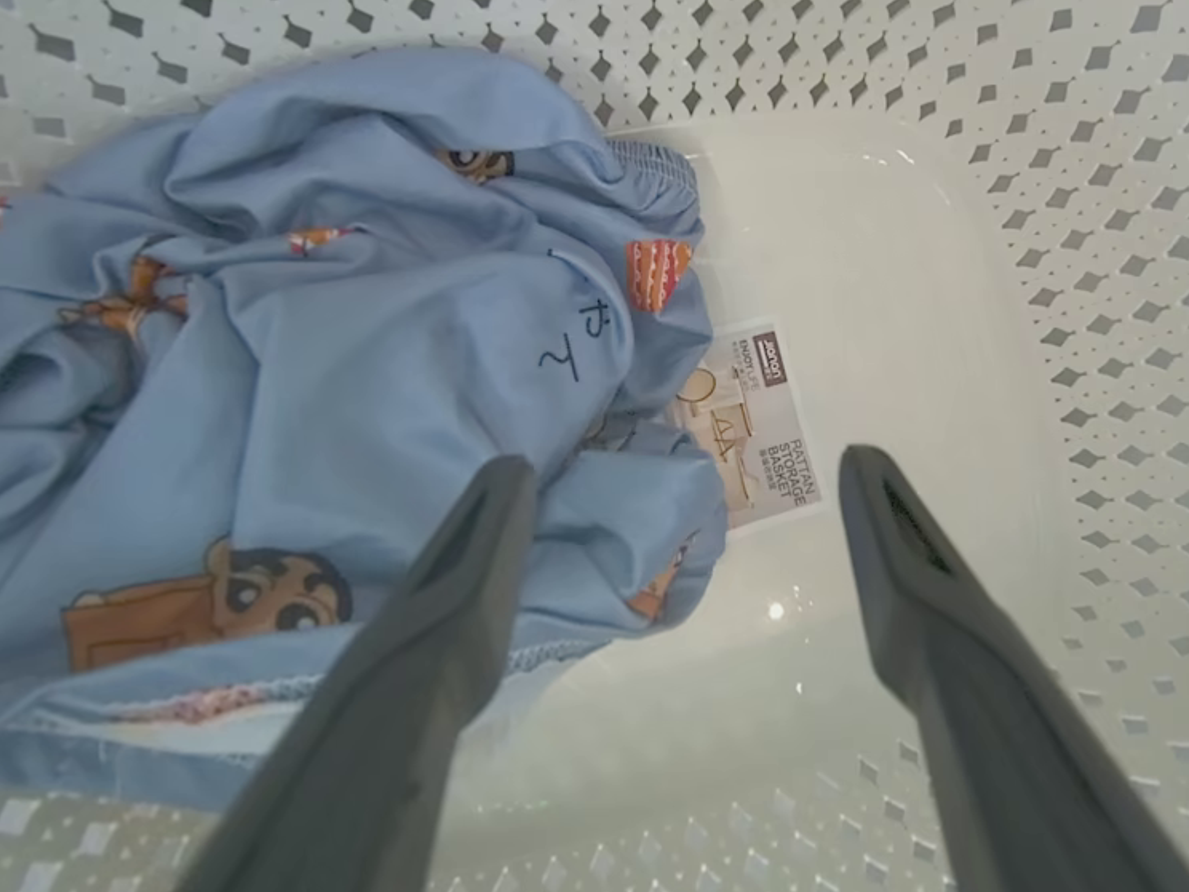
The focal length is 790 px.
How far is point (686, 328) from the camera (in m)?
0.198
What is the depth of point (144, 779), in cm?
13.7
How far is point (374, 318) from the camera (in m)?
0.148
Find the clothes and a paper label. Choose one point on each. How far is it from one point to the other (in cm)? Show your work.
Clothes: at (296, 355), depth ≈ 14.0 cm
Paper label: at (751, 416), depth ≈ 21.3 cm
Difference across the image ≈ 8.7 cm
Depth difference = 21.3 - 14.0 = 7.3 cm
Total distance = sqrt(difference across the image^2 + depth difference^2) = sqrt(8.7^2 + 7.3^2) = 11.4 cm
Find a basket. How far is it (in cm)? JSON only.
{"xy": [1129, 176], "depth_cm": 18.0}
